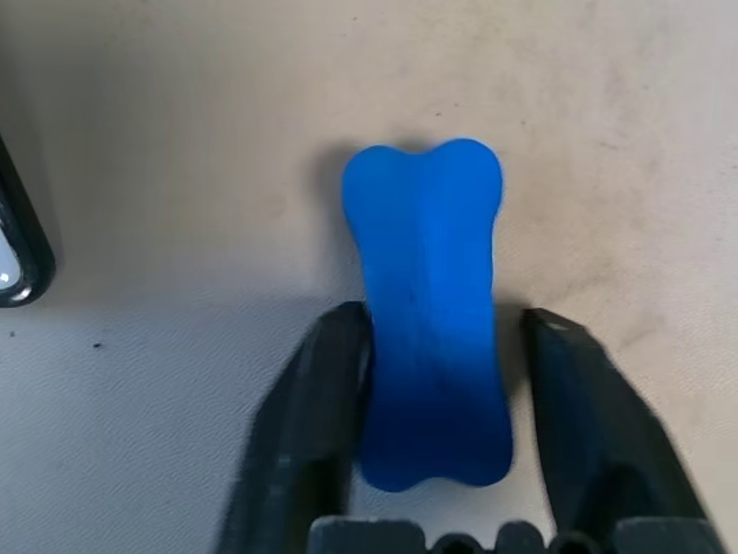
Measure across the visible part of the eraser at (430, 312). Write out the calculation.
Real span ~ 6.5 cm
Edge pixels: (420, 152), (441, 477)
Apparent span = sqrt((441 - 420)**2 + (477 - 152)**2) = 326 px
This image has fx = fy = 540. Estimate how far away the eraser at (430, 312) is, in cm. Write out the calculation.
Distance from the camera = focal length * real span / apparent span = 540 * 6.5 / 326 = 10.8 cm
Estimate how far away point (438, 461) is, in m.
0.108
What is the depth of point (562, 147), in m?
0.129
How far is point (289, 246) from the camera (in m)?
0.128
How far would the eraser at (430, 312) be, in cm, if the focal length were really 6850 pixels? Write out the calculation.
Distance from the camera = focal length * real span / apparent span = 6850 * 6.5 / 326 = 136.6 cm
